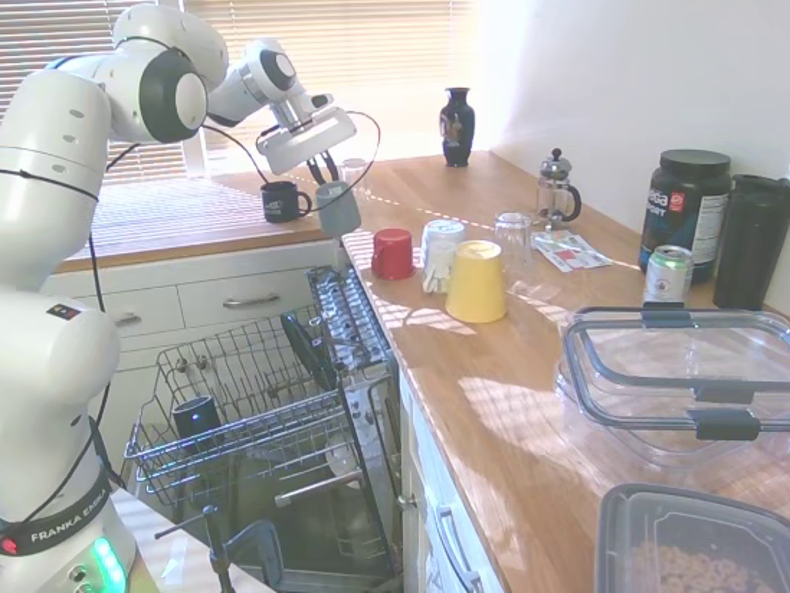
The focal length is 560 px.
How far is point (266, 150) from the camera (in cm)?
116.5
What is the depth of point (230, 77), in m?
1.042
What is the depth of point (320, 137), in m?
1.162
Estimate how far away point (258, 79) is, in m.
1.026
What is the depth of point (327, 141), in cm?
116.3
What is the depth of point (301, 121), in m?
1.142
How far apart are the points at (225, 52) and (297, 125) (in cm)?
31.0
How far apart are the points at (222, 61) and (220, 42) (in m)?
0.027
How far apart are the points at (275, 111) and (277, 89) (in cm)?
9.8
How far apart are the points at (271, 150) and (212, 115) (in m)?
0.154
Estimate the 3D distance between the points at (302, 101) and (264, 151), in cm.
13.3
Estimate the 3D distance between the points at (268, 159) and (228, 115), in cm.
13.4
